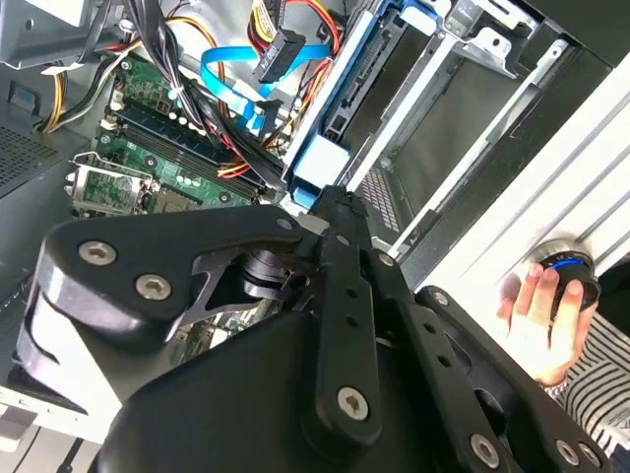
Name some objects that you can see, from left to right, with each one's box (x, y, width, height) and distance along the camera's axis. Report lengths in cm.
- black cable bundle: [59, 57, 57, 65]; 33.2 cm
- black cable bundle: [76, 0, 36, 64]; 24.0 cm
- green motherboard: [86, 133, 164, 80]; 37.9 cm
- green motherboard: [116, 57, 60, 58]; 32.8 cm
- black cable bundle: [123, 0, 161, 189]; 24.7 cm
- blue flat cable: [200, 44, 130, 86]; 18.1 cm
- black cable connector: [254, 29, 52, 55]; 16.0 cm
- black cable connector: [256, 100, 27, 38]; 17.4 cm

